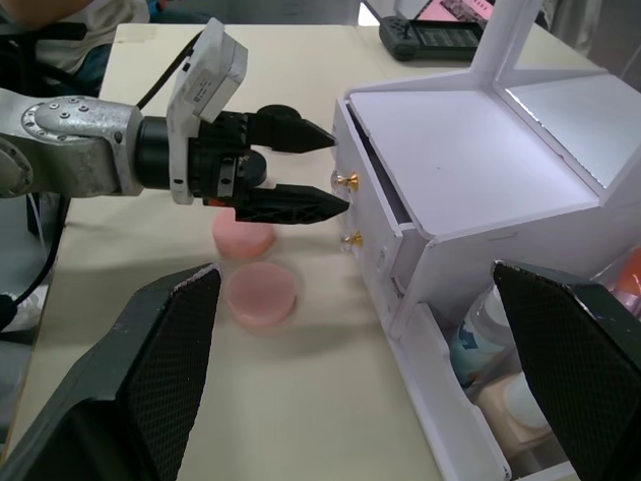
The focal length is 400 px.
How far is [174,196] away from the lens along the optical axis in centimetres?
26.1

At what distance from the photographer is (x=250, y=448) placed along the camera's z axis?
9.74 inches

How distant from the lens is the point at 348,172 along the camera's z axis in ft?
0.998

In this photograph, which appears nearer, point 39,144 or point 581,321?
point 581,321

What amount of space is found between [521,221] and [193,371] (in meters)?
0.195

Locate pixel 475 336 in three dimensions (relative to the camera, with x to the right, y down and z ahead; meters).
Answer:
(0.087, 0.054, 0.223)

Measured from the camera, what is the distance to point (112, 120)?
240 mm

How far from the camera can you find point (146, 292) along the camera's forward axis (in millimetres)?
75

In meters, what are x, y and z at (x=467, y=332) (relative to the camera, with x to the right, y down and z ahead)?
(0.085, 0.052, 0.229)

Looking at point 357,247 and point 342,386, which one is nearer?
point 342,386

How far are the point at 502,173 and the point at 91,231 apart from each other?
333mm

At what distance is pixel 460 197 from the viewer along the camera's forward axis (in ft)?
0.772

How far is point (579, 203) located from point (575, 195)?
19 mm

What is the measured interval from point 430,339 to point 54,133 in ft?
0.837

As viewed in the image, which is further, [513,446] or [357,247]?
[357,247]

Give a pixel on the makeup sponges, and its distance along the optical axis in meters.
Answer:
[251, 266], 0.325 meters

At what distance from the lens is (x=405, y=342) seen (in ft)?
0.910

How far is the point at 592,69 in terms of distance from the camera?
35.0 centimetres
